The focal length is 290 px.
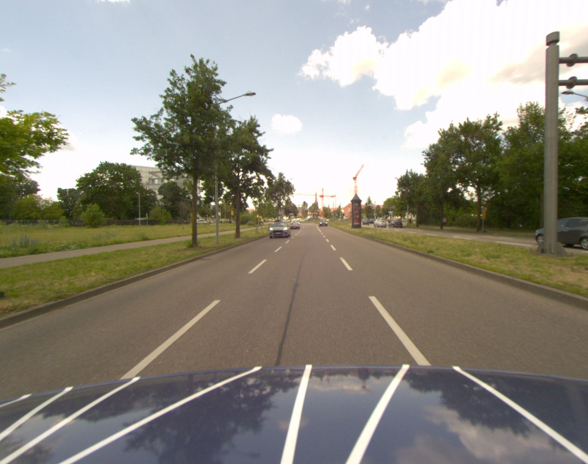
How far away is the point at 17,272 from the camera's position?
388 inches

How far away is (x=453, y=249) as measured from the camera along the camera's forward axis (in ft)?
38.9

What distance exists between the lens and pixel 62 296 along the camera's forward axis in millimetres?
6583

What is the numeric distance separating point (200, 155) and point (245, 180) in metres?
8.14

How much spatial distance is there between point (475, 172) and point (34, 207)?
9375cm

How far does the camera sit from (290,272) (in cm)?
942

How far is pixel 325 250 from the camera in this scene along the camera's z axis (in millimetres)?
15767

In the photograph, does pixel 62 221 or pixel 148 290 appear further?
pixel 62 221

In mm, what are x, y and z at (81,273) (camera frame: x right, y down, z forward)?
(-6829, 1335, 9762)

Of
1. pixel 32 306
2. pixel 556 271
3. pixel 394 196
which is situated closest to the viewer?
pixel 32 306

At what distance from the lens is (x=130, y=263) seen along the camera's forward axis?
12054 millimetres

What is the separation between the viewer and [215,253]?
15.1m

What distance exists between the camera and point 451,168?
99.7 feet

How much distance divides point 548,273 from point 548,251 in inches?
107

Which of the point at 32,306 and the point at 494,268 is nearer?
the point at 32,306

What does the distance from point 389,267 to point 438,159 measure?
29594mm

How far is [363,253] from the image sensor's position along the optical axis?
13.7 m

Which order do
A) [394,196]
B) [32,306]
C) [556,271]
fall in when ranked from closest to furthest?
[32,306]
[556,271]
[394,196]

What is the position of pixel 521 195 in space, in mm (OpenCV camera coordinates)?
(23529, -3796, 28219)

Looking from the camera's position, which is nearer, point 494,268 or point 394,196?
point 494,268

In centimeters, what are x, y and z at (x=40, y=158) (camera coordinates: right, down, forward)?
(-528, -155, 627)

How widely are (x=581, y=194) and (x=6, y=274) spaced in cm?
4173

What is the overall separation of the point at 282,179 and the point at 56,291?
48.4 m
